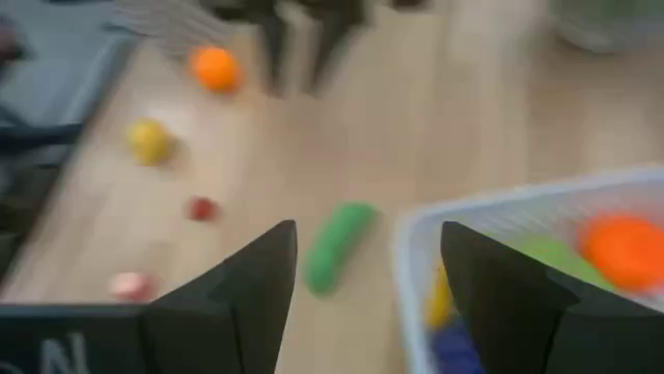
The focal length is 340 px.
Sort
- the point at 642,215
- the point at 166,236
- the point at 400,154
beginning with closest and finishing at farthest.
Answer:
1. the point at 642,215
2. the point at 400,154
3. the point at 166,236

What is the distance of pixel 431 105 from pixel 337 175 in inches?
4.75

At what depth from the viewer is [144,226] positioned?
386 mm

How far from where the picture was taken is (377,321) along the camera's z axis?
28.5 centimetres

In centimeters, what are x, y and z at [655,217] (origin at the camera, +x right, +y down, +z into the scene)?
(21.9, 2.3, 22.5)

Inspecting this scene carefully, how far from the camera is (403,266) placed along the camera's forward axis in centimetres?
21.1

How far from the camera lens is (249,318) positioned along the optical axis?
0.230 ft

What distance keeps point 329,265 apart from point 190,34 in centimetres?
36.8

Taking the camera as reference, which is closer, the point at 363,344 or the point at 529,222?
the point at 529,222

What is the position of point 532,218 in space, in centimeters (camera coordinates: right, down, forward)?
(14.2, 2.4, 23.5)

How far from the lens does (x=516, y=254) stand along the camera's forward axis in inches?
3.14

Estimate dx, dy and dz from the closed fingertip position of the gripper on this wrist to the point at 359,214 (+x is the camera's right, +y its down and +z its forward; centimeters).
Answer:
(1.5, 0.8, 18.9)

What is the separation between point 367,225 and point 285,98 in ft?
0.616

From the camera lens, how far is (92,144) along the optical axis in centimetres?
46.3

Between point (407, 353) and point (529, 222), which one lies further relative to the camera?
point (407, 353)

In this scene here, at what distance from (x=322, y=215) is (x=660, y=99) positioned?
31.6cm

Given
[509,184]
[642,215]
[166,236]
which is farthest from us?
[166,236]

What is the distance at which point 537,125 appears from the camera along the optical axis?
1.018ft

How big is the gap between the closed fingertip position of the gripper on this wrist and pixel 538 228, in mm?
198

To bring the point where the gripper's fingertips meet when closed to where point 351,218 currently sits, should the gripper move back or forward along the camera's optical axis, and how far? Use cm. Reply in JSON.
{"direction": "forward", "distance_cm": 18.8}

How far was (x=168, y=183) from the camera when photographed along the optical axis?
0.401 meters

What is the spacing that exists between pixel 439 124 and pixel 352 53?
14.3cm

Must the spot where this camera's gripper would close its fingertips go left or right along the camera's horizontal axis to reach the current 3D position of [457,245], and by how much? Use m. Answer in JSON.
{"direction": "right", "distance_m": 0.024}

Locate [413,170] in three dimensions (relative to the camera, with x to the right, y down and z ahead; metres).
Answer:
(0.080, -0.013, 0.327)

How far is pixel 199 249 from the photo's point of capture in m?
0.356

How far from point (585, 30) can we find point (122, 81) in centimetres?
57.7

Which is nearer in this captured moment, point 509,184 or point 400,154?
point 509,184
